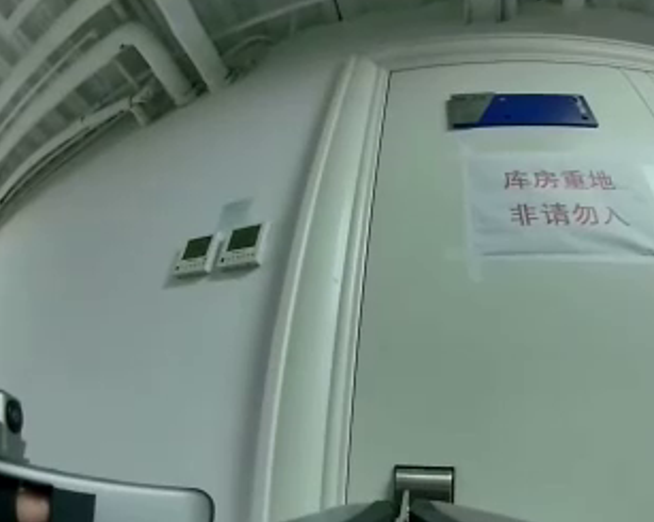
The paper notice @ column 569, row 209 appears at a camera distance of four hundred three millimetres.
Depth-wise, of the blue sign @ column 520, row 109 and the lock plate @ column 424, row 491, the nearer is the lock plate.
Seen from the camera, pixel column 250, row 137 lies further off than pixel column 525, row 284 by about four hundred fifty-three millimetres.
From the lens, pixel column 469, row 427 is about two hundred ninety-nine millimetres away.
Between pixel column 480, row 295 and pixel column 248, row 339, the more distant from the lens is pixel column 248, row 339.
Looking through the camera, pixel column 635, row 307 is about two hundred ninety millimetres away.
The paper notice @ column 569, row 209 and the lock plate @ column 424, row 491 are four hundred forty-two millimetres apart.
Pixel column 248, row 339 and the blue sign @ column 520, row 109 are six hundred forty-five millimetres apart.
